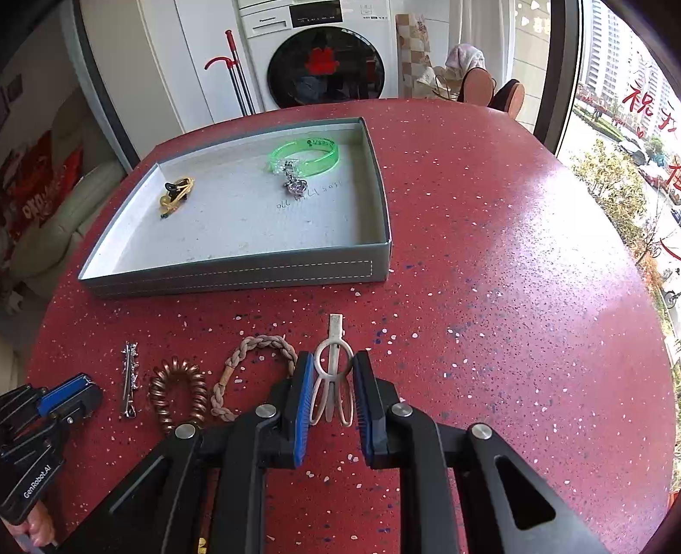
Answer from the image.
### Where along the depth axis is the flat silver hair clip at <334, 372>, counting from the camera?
Its depth is about 11.9cm.

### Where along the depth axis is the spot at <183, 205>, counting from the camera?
Its depth is about 25.7cm.

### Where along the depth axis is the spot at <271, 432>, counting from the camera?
Its depth is about 6.7cm.

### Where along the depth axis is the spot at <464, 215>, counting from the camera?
Its depth is about 21.0cm.

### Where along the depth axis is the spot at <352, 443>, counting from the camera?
Its depth is about 11.9cm.

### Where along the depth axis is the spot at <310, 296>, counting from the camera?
Its depth is about 17.5cm.

